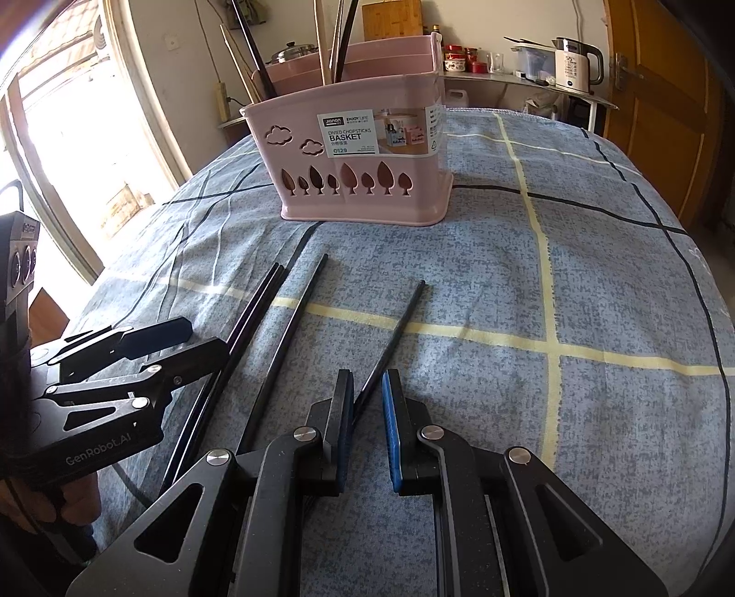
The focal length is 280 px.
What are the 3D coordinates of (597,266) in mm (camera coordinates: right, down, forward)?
(155, -28, 141)

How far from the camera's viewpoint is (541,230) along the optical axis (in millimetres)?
171

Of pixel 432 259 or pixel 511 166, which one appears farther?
pixel 511 166

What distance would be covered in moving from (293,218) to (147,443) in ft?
0.685

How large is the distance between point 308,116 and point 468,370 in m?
0.183

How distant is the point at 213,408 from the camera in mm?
135

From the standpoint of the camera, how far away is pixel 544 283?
0.471ft

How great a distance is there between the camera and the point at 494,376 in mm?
118

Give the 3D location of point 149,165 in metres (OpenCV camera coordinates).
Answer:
(-1.154, -0.765, 1.027)

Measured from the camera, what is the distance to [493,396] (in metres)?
0.112

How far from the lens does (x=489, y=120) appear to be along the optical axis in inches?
13.55

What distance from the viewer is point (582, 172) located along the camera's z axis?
22.0cm

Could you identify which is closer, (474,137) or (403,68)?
(403,68)

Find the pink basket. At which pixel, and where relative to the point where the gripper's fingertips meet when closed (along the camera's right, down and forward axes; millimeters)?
(363, 179), offset (-3, -129, 61)

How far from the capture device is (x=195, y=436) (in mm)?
123

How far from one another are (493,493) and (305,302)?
139 mm

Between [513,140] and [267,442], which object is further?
[513,140]

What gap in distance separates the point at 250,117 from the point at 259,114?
1.0 centimetres
